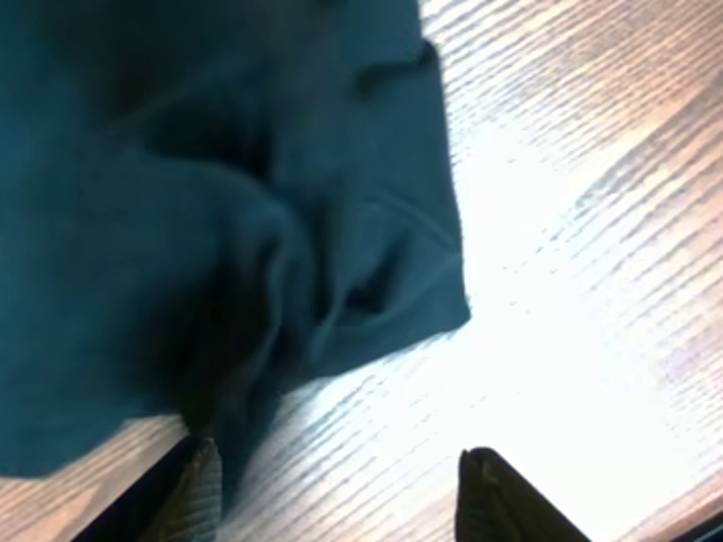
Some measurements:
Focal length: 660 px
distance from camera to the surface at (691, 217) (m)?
Roughly 0.245 m
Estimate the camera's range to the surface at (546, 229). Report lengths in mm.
Roughly 235 mm
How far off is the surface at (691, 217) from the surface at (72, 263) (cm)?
Roughly 21.6 cm
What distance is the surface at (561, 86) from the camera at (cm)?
Roughly 21.1 cm
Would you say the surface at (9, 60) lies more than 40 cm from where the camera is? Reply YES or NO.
NO
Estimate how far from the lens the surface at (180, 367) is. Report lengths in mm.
Roughly 228 mm
